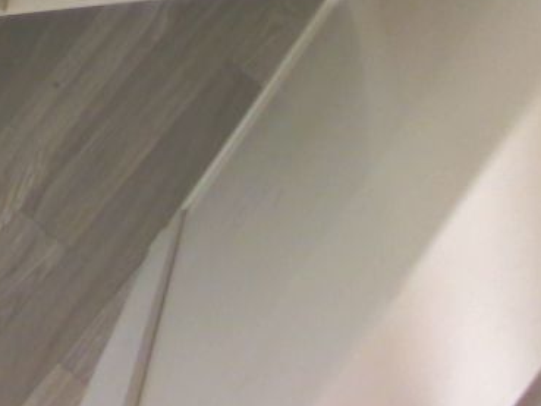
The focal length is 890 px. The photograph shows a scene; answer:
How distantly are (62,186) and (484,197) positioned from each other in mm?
808

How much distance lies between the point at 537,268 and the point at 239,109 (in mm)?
785

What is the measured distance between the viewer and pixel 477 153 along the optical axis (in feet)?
0.39

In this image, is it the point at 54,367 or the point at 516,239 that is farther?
the point at 54,367

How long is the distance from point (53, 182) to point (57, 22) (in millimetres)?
160

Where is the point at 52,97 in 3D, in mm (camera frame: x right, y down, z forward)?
(-218, -105, 872)

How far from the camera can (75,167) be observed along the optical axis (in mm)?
883

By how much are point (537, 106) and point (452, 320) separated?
0.093ft

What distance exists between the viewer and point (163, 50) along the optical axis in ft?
2.87

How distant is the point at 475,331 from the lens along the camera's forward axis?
0.11m

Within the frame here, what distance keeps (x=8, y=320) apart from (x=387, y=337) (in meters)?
0.84

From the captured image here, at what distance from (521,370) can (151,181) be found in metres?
0.79

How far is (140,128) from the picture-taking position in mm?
882

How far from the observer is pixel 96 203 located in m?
0.89

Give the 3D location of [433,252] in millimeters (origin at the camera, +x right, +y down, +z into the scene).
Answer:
(20, 6, 112)

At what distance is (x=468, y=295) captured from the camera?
0.11m

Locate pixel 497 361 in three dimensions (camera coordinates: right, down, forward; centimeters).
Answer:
(2.7, 1.9, 11.2)

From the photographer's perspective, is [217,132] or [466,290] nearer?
[466,290]

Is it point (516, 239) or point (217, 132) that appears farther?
point (217, 132)

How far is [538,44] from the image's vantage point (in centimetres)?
12.2

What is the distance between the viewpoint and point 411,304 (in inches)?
4.47
